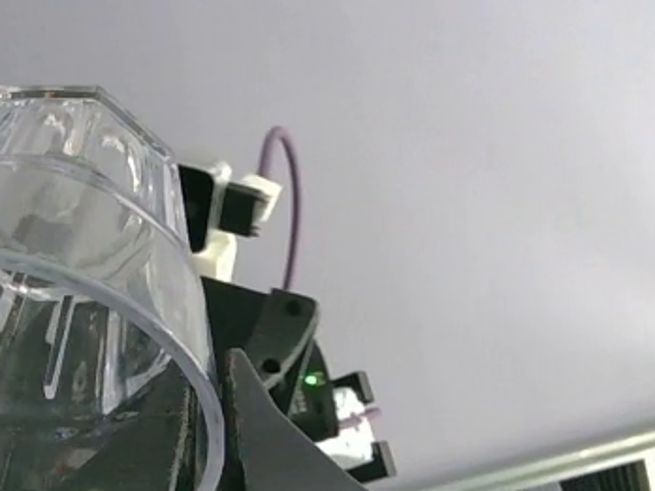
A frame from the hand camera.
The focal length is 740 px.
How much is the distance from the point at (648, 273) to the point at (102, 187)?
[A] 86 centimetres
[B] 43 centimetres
A
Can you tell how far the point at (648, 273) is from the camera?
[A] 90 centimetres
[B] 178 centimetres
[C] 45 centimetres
A
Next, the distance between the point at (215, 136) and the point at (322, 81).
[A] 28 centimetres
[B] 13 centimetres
B
